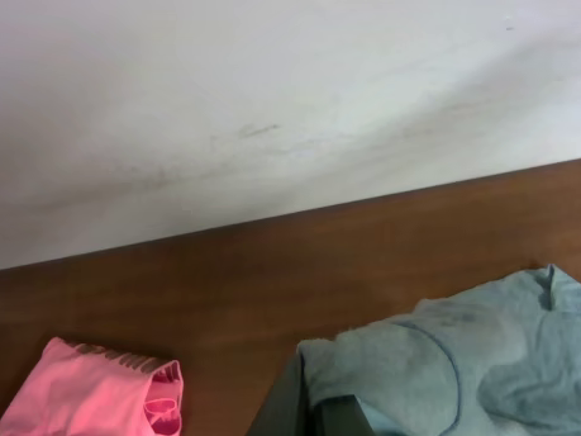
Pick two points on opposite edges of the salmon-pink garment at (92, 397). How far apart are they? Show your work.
Physical size ≈ 18.2 cm
Opposite edges: (15, 397), (181, 397)
Size in pixels = 181 - 15 = 166 px
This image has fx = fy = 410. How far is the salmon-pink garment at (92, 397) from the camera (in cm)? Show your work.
Distance = focal length · physical size / size in pixels = 410 · 18.2 / 166 = 45.0 cm
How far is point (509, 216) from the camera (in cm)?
48.2
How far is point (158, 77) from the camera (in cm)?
30.5
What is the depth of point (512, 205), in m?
0.486
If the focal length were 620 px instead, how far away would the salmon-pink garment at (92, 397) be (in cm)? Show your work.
Distance = focal length · physical size / size in pixels = 620 · 18.2 / 166 = 68.0 cm
